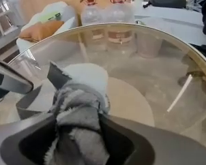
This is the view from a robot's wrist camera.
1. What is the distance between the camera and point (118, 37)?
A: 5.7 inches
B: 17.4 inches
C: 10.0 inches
B: 17.4 inches
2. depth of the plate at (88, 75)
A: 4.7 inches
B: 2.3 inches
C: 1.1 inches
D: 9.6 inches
A: 4.7 inches
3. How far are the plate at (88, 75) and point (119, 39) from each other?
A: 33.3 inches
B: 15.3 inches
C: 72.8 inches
B: 15.3 inches
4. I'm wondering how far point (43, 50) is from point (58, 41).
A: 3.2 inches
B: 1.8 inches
A: 3.2 inches
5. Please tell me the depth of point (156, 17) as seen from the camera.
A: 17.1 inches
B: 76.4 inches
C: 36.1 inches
C: 36.1 inches
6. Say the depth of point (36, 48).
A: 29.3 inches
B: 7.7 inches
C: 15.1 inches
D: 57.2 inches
C: 15.1 inches
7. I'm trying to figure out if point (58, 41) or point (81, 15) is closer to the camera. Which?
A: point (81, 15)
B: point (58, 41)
B: point (58, 41)
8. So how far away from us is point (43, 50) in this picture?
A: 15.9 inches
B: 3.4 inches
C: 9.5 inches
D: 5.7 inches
A: 15.9 inches
